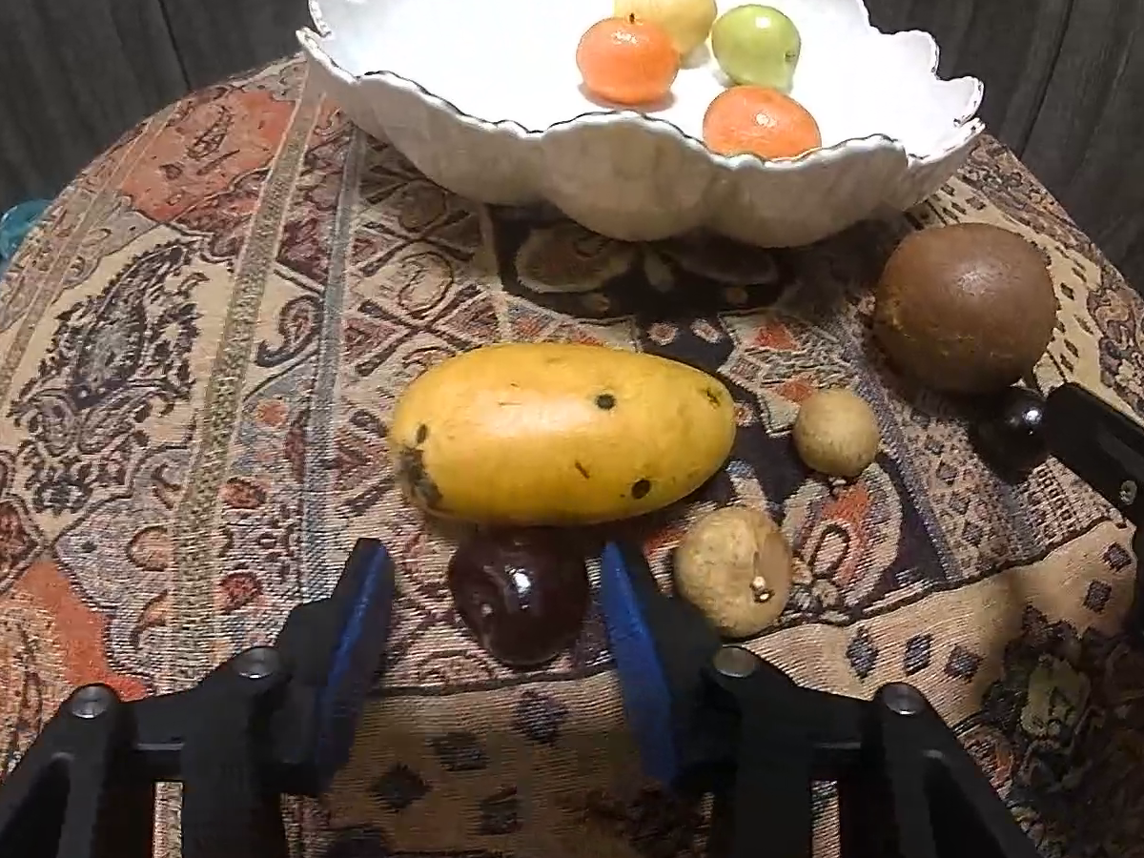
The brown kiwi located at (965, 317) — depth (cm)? 11.5 centimetres.
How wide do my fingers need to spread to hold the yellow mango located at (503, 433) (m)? 0.034 metres.
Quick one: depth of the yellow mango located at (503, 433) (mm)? 102 millimetres.
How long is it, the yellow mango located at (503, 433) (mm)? 70 millimetres.
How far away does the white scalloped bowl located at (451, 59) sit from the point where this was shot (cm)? 25.1 centimetres.
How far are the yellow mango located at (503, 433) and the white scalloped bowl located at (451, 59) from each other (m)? 0.229 metres.
